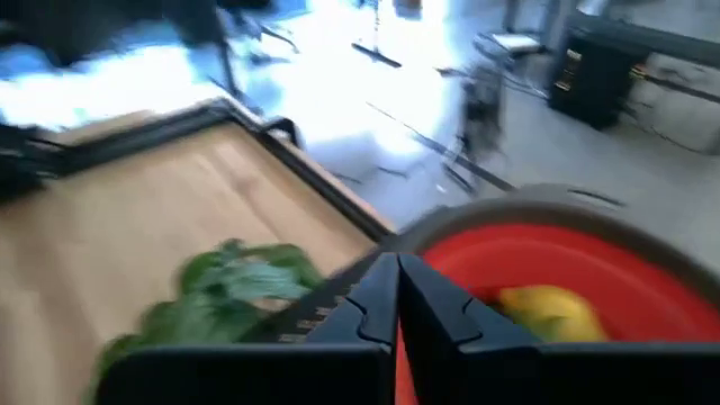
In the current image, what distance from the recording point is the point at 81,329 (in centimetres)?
39.2

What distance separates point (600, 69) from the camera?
7.610 ft

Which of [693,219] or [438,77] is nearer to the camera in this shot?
[693,219]

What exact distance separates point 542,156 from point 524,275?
2.115 m

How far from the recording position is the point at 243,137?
68.5cm

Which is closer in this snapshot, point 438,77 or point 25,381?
point 25,381

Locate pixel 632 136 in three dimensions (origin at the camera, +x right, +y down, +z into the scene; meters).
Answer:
(1.701, -0.419, 2.312)

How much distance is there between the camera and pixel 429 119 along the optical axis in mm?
2430

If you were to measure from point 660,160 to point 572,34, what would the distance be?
0.982 meters

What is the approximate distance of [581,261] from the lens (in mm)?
234

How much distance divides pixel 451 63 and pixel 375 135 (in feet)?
4.469

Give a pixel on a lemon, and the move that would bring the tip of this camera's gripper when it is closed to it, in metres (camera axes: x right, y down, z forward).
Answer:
(551, 309), offset (0.101, 0.046, 0.109)

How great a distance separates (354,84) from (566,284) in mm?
2751

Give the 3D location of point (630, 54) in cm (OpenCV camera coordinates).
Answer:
(157.3, -88.2, 215.5)

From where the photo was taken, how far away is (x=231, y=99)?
76.1 centimetres

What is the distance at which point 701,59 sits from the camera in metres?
2.068

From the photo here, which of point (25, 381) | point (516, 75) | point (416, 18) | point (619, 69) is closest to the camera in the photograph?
point (25, 381)

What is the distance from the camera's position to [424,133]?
2.305 metres
